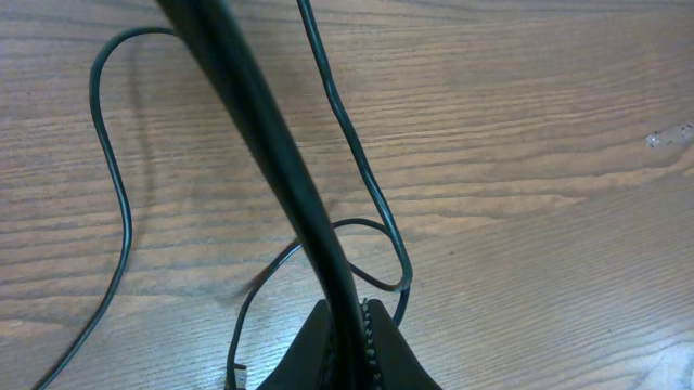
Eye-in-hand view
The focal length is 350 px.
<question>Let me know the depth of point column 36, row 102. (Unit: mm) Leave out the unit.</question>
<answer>236</answer>
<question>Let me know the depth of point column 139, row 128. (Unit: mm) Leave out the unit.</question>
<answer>251</answer>
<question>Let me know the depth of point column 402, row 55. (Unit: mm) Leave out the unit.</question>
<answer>311</answer>
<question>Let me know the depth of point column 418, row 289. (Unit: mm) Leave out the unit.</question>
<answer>294</answer>
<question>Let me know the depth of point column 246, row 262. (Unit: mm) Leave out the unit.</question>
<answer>261</answer>
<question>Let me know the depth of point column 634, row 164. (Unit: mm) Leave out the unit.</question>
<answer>371</answer>
